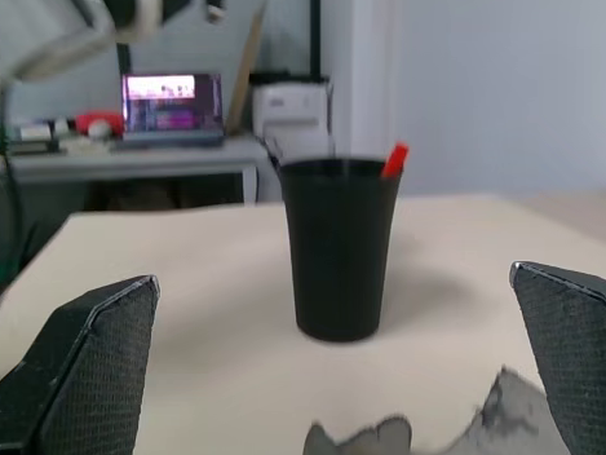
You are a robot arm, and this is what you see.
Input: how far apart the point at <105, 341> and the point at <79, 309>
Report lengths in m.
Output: That's roughly 0.006 metres.
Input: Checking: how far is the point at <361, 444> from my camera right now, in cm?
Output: It's about 22.2 centimetres away.
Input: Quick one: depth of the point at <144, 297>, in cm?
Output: 9.0 centimetres, roughly.
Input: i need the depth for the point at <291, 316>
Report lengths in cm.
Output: I'd say 39.8 centimetres.
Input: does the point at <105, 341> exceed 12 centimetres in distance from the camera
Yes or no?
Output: no
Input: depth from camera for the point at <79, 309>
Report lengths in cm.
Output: It's 7.3 centimetres away.
